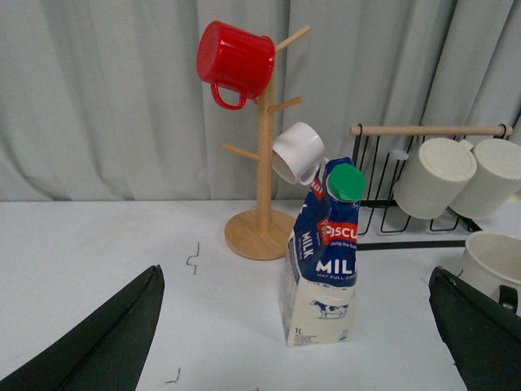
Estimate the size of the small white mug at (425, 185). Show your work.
Actual size ≈ 12.6 cm
Endpoints: (405, 211), (462, 140)
Size in the image = √((462 - 405)² + (211 - 140)²) = 91 px
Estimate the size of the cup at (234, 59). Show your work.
Actual size ≈ 8.4 cm
Endpoints: (220, 105), (244, 31)
Size in the image = √((244 - 220)² + (105 - 31)²) = 78 px
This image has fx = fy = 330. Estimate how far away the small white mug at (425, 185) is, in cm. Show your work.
Depth = focal length × actual size / size in the image = 330 × 12.6 / 91 = 45.7 cm
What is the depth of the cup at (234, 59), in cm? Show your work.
Depth = focal length × actual size / size in the image = 330 × 8.4 / 78 = 35.5 cm
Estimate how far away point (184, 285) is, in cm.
44.6
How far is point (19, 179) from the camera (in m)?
0.585
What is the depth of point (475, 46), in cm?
46.7
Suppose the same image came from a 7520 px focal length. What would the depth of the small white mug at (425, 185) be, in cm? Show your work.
Depth = focal length × actual size / size in the image = 7520 × 12.6 / 91 = 1041.2 cm
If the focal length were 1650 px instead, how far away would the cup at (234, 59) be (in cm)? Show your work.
Depth = focal length × actual size / size in the image = 1650 × 8.4 / 78 = 177.7 cm
